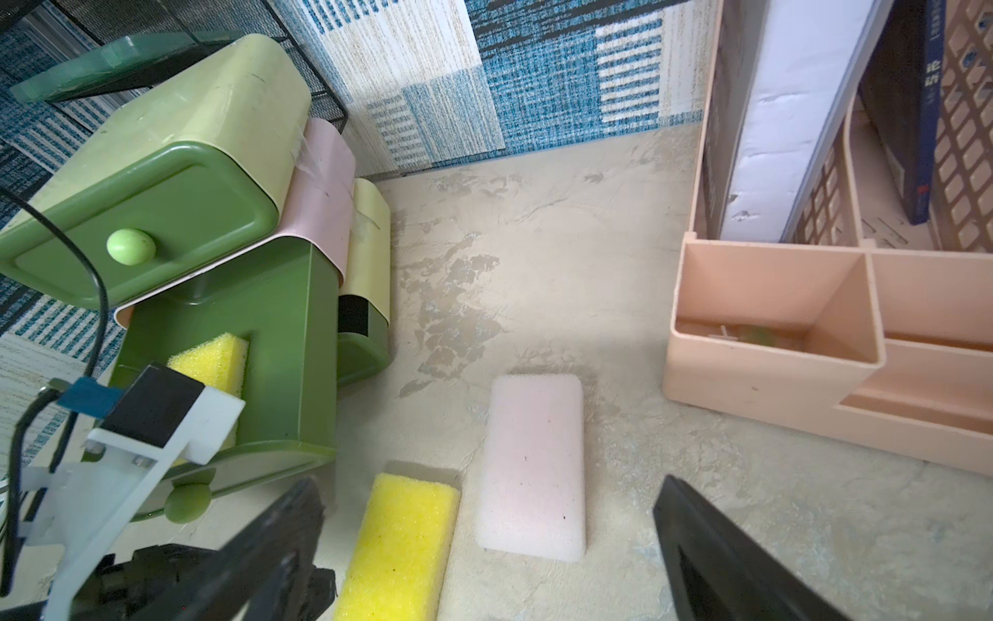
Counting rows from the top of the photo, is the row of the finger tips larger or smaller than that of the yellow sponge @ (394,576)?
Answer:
Smaller.
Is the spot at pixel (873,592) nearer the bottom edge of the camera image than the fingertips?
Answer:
Yes.
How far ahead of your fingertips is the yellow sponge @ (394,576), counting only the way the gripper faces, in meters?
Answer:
0.075 meters.
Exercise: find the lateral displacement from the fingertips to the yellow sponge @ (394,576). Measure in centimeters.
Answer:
Left: 6.7 centimeters.
